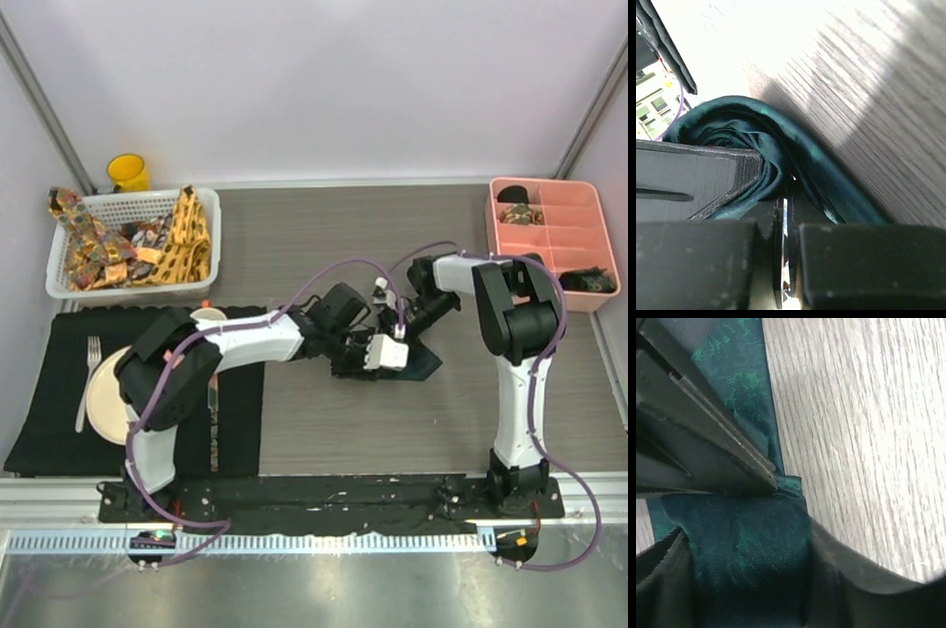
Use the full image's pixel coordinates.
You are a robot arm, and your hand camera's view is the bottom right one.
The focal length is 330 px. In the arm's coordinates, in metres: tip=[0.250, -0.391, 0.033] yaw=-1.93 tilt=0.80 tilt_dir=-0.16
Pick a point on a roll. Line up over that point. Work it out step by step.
Roll: pixel (751, 563)
Spot straight below the gripper: (752, 522)
Gap right in the image ~ 0.007 m
Gap up in the image ~ -0.007 m
Image right, in the arm's axes = (cos(yaw), sin(yaw)) = (cos(-1.93), sin(-1.93)) = (-0.352, -0.936)
Image up, in the arm's axes = (-sin(yaw), cos(yaw)) = (0.936, -0.352)
Move = gap right * image right + gap up * image up = 0.007 * (-0.352, -0.936) + (-0.007) * (0.936, -0.352) = (-0.009, -0.004) m
New position = tip + move = (0.250, -0.391) + (-0.009, -0.004) = (0.241, -0.395) m
Length of the move = sqrt((-0.009)**2 + (-0.004)**2) = 0.010 m
Lined up to begin with (within 0.02 m)? 0.010 < 0.02, so yes
